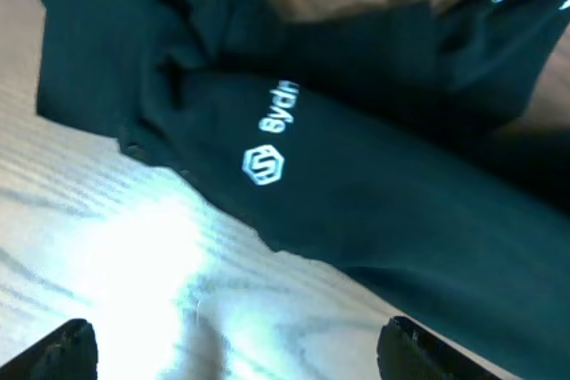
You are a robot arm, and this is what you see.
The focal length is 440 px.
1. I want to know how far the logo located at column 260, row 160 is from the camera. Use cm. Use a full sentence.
Measured from the camera, the logo located at column 260, row 160 is 25.5 cm away.
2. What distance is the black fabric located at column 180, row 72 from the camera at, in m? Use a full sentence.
Measured from the camera, the black fabric located at column 180, row 72 is 0.277 m away.
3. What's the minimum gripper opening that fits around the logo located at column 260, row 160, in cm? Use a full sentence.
Edge to edge, the logo located at column 260, row 160 spans 2.3 cm.
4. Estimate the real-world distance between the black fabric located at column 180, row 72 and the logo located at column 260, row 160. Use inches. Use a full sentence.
The distance of the black fabric located at column 180, row 72 from the logo located at column 260, row 160 is about 3.1 in.
